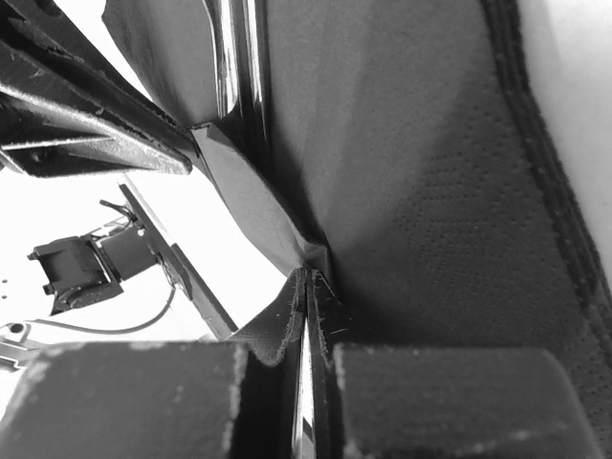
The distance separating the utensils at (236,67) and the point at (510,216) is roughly 9.2cm.
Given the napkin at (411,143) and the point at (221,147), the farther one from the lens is the point at (221,147).
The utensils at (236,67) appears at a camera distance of 11.7cm.
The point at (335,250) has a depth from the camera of 12.7cm.
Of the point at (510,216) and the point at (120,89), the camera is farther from the point at (120,89).
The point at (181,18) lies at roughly 13.7cm from the camera.
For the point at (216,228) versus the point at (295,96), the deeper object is the point at (216,228).
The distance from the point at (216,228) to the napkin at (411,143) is 20.3cm.
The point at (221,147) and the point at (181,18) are 4.9cm apart.
